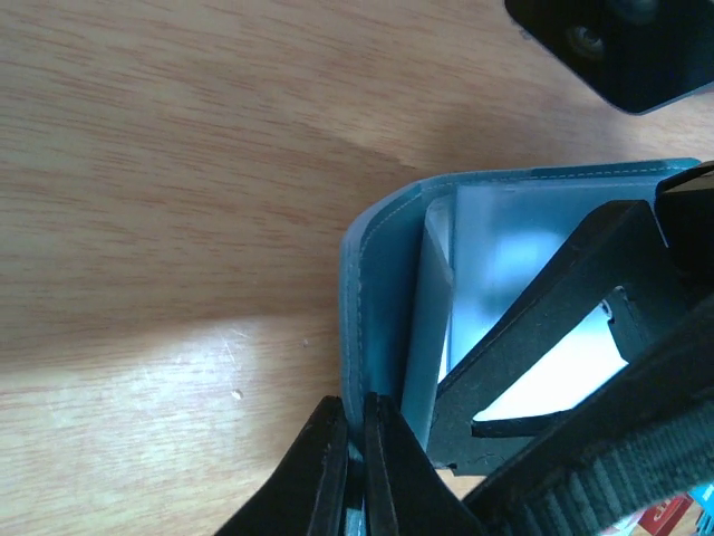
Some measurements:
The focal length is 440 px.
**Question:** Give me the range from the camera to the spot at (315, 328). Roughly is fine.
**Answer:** 13 centimeters

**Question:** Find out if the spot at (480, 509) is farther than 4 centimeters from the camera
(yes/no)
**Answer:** yes

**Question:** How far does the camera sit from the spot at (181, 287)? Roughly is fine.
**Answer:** 11 centimeters

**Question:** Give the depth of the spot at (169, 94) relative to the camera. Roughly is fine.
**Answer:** 10 centimeters

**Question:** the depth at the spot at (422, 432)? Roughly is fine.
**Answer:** 11 centimeters

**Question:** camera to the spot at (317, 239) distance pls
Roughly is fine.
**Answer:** 12 centimeters

